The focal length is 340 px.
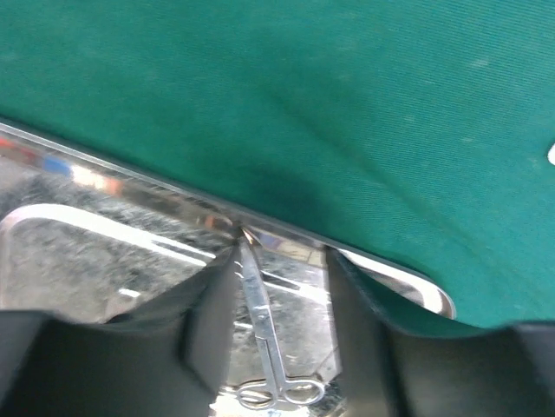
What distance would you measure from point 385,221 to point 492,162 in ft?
0.145

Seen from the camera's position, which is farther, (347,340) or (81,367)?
(347,340)

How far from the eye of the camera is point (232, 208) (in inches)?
5.25

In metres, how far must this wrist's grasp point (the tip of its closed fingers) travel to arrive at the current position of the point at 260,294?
0.026

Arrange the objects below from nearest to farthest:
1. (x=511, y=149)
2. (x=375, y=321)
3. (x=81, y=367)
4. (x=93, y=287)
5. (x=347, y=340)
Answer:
(x=81, y=367)
(x=375, y=321)
(x=347, y=340)
(x=511, y=149)
(x=93, y=287)

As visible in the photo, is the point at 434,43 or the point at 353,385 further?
the point at 434,43

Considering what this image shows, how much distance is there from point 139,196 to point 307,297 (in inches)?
3.47

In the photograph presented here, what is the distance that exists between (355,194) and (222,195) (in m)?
0.052

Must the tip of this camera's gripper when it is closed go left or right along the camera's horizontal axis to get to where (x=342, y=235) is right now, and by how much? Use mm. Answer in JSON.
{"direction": "right", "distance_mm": 26}

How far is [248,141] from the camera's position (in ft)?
0.393

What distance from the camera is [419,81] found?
0.356 feet

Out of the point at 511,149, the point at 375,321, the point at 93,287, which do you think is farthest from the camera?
the point at 93,287

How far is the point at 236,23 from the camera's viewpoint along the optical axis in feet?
0.327

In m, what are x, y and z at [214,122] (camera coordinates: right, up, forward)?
(-0.024, 0.031, 0.116)

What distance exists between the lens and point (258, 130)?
0.387ft

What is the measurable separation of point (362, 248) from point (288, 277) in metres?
0.036

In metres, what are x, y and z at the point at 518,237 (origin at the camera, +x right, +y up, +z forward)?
(0.100, -0.010, 0.144)

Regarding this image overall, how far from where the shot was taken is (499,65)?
106 millimetres

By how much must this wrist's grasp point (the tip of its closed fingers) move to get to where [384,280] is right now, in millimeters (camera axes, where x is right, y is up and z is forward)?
(47, -12, 6)

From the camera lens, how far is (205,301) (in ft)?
0.286

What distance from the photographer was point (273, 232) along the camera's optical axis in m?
0.141

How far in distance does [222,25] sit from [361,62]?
43 mm

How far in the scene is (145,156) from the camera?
0.405 feet

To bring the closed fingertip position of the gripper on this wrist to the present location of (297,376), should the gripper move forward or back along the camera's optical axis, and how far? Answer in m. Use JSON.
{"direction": "forward", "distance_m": 0.046}

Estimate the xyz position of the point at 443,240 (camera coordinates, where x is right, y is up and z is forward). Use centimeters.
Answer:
(6.8, -1.1, 14.5)

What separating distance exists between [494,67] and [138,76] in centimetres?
11.2

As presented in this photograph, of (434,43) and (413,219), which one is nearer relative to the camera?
(434,43)
